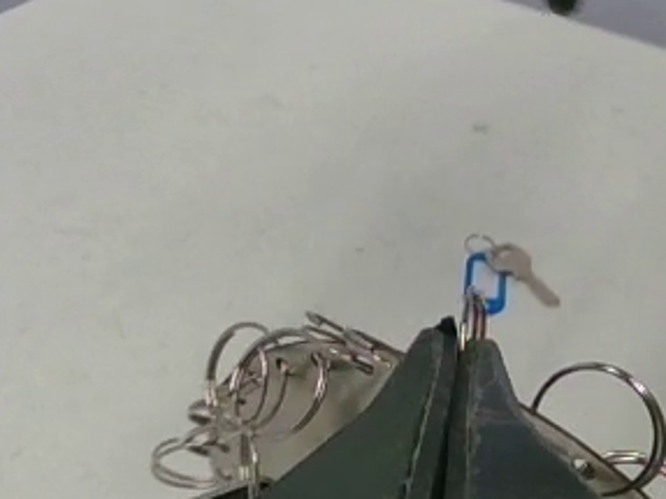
Prompt: Depth estimate for the surface at (207, 247), please.
1. 11.9 inches
2. 20.5 inches
Response: 2

Prompt: Distance of the surface at (154, 131) from the lens?
1. 42.2 inches
2. 24.0 inches
Response: 2

Prompt: Which object has the greater depth, the surface at (534, 237) or the surface at (29, 5)?
1. the surface at (29, 5)
2. the surface at (534, 237)
Response: 1

Prompt: Calculate the distance from the surface at (154, 131) to the surface at (205, 249).
1. 1.3 inches
2. 2.5 inches
3. 5.0 inches
4. 9.8 inches
Response: 3

Prompt: Camera-to-surface at (333, 444) range?
1. 3.8 inches
2. 2.1 inches
3. 0.6 inches
4. 1.2 inches
Response: 1

Prompt: Would you say the surface at (205, 249) sits under 40 inches away from the camera?
1. No
2. Yes
Response: 2

Prompt: Does the surface at (451, 170) sit beyond the 48 inches mark from the camera?
1. No
2. Yes
Response: 1

